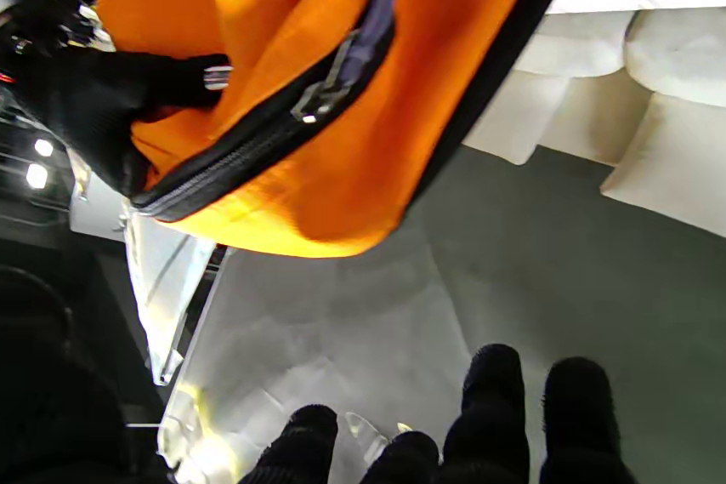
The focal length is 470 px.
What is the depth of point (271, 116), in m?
0.130
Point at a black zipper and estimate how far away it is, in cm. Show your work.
Position in the image: (269, 134)
Opposite edges: (256, 106), (289, 153)
Span in the image = √((289 − 256)² + (153 − 106)²) = 57 px
Actual span ≈ 1.6 cm
Depth = focal length × actual span ÷ span in the image = 470 × 1.6 ÷ 57 = 13.2 cm
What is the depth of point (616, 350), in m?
0.555
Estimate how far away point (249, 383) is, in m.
1.031
